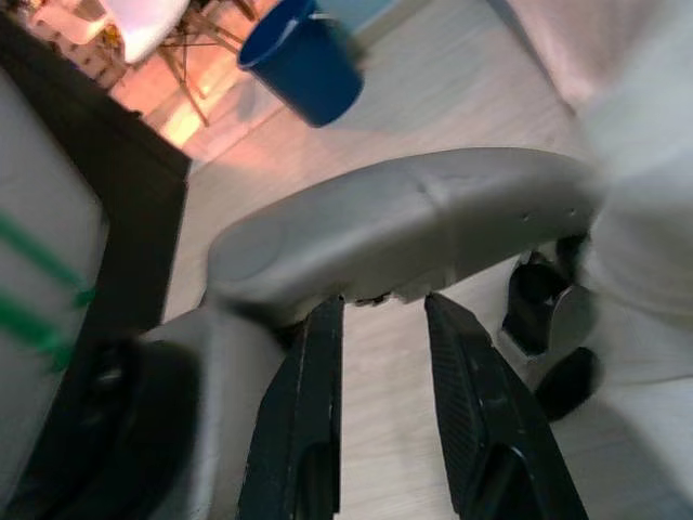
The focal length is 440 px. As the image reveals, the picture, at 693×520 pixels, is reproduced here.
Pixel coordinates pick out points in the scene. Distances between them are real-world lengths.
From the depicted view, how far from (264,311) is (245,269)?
1.18 inches

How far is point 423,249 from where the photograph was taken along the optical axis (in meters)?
0.304

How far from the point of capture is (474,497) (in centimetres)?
7.3

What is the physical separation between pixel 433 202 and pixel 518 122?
66.3 centimetres

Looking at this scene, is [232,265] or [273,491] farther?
[232,265]

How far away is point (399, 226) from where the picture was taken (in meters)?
0.288

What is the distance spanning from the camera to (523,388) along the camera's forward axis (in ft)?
0.261

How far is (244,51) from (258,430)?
120.9cm

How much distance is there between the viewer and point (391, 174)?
0.307 metres

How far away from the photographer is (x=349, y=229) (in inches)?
11.30

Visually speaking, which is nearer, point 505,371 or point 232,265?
point 505,371

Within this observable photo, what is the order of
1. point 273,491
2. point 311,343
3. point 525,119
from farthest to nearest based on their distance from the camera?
point 525,119, point 311,343, point 273,491

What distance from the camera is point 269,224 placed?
303mm

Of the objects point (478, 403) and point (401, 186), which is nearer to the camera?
point (478, 403)

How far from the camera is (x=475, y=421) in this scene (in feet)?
0.241

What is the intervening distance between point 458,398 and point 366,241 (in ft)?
0.680

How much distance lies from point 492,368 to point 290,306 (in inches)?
8.39

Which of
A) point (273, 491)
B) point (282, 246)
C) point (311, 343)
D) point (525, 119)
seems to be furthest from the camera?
point (525, 119)

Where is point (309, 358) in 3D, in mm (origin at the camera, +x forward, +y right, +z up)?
(85, -7, -20)

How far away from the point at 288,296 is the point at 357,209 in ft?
0.240

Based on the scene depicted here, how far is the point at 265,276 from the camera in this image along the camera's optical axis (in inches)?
10.95

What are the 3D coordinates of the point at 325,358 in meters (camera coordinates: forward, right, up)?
(0.084, -0.004, -0.019)

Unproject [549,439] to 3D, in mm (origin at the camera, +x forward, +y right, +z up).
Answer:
(70, 33, -29)
